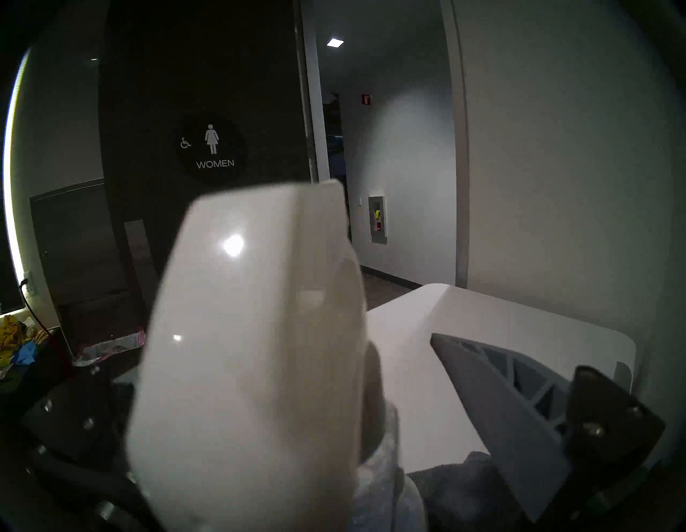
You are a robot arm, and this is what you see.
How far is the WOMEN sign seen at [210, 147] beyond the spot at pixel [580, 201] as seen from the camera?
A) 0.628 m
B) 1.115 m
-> A
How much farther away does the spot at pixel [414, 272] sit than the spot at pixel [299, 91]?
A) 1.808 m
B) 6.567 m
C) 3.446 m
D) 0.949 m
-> A
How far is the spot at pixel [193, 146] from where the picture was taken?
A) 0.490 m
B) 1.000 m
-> B
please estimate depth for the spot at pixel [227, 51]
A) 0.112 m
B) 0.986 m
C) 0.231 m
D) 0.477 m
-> B
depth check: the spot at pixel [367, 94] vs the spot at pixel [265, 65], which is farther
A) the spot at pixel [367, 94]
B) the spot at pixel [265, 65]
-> A
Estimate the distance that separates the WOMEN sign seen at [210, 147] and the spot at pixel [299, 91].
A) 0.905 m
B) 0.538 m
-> B
